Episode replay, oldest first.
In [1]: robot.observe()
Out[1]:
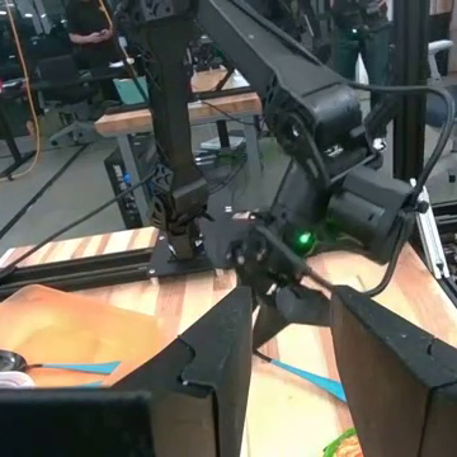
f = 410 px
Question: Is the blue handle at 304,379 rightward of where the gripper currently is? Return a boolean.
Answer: True

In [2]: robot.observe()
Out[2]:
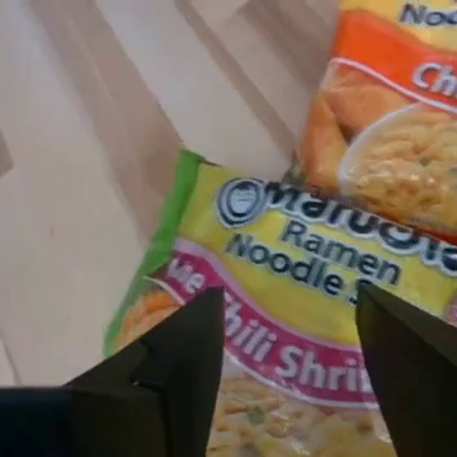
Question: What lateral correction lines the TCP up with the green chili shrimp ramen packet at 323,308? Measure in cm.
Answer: 0.9 to the right

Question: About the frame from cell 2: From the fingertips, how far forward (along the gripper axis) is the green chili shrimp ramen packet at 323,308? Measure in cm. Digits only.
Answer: 1.0

